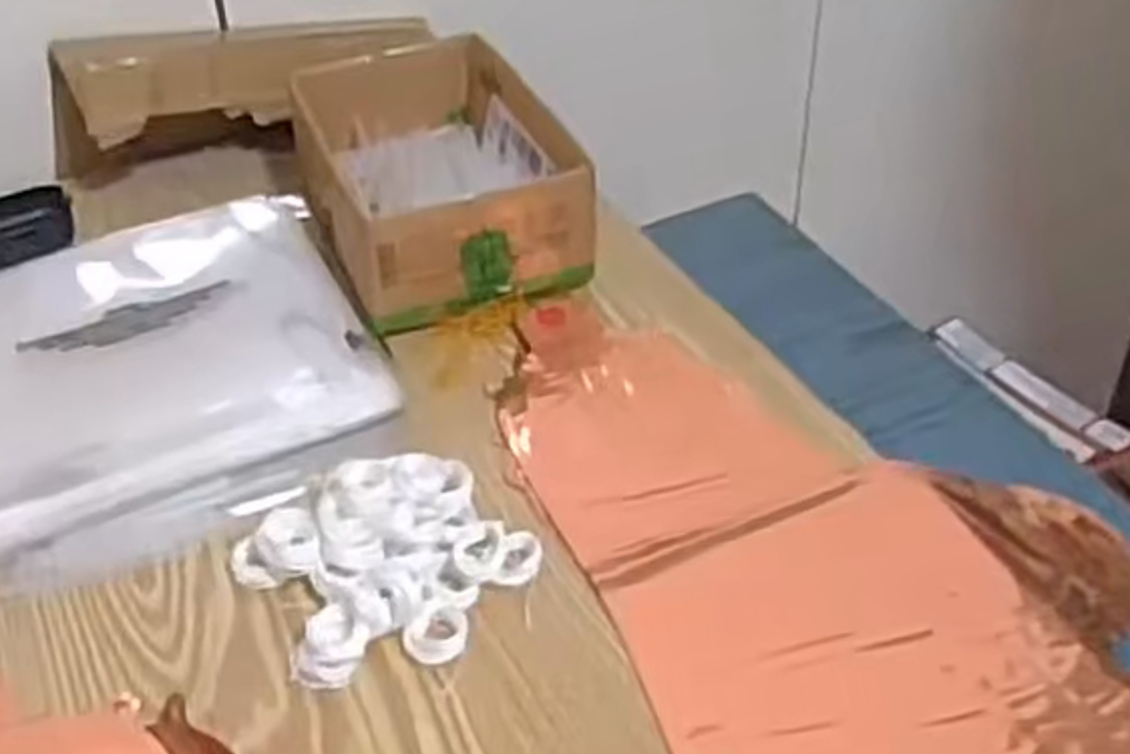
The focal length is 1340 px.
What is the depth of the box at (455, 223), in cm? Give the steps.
Edges: (312, 214), (581, 146)
Real span ≈ 15.4 cm
Span in the image = √((581 - 312)² + (214 - 146)²) = 277 px
Depth = focal length · real span / span in the image = 1340 · 15.4 / 277 = 74.5 cm
